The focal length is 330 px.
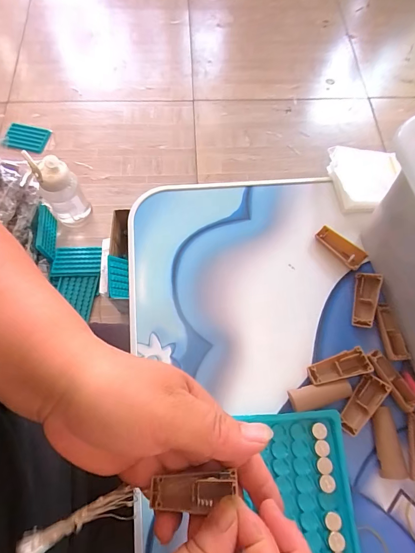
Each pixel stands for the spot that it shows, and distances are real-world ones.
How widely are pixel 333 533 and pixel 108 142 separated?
42.16 inches

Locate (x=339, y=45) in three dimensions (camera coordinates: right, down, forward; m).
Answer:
(0.500, -0.876, 1.233)

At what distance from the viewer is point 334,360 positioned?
0.269 meters

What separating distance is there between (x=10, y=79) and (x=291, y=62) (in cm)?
96.4

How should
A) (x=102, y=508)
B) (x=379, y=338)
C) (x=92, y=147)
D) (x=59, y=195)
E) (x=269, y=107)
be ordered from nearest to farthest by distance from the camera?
(x=102, y=508), (x=379, y=338), (x=59, y=195), (x=92, y=147), (x=269, y=107)

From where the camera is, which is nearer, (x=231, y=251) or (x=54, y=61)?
(x=231, y=251)

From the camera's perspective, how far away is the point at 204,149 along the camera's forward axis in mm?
1035

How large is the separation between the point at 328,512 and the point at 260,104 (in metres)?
1.132

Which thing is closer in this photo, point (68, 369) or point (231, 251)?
point (68, 369)

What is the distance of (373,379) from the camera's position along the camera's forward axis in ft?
0.865

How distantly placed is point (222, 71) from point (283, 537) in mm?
1327

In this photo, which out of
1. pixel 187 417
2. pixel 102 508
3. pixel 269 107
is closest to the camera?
pixel 187 417

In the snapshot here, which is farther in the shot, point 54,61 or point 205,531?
point 54,61

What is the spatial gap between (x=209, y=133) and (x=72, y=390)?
40.36 inches

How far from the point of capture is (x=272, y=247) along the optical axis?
0.310m

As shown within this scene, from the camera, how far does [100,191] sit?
3.071 ft

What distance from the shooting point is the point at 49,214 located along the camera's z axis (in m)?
0.837

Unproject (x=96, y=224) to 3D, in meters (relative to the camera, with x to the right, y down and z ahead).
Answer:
(-0.307, -0.145, 0.897)

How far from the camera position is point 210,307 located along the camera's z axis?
11.35 inches

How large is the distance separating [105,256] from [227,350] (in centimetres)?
52.2

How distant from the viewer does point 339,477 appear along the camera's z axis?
0.240 meters

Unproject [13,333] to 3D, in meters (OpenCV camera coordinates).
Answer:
(-0.101, 0.029, 0.169)

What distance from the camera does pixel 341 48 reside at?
1233 millimetres
